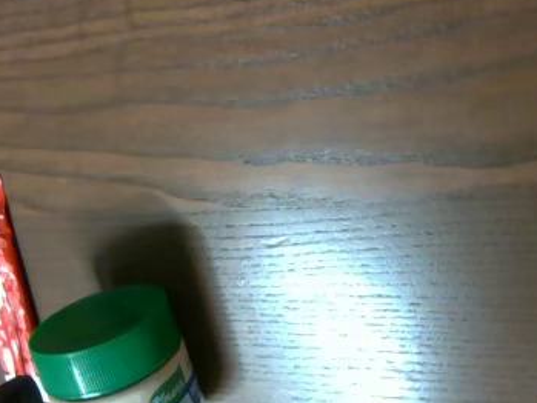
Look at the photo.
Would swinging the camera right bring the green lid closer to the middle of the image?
no
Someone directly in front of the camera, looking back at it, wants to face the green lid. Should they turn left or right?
right
